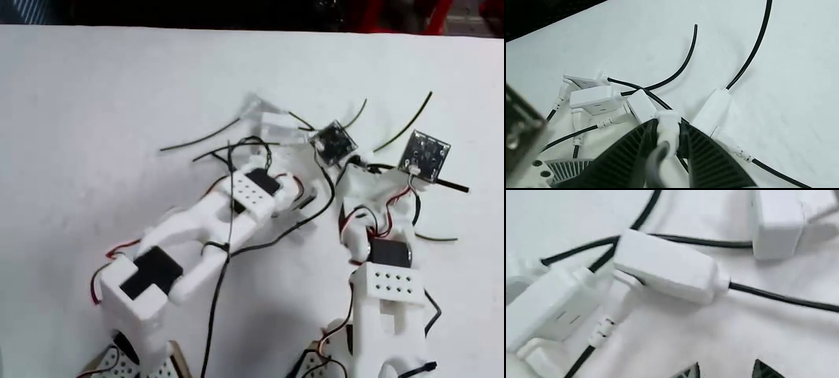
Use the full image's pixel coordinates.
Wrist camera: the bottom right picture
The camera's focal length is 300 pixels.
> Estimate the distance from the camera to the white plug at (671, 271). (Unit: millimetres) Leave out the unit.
130
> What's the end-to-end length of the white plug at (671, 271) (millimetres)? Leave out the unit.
52
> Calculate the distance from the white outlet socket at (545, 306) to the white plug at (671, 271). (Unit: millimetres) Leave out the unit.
62
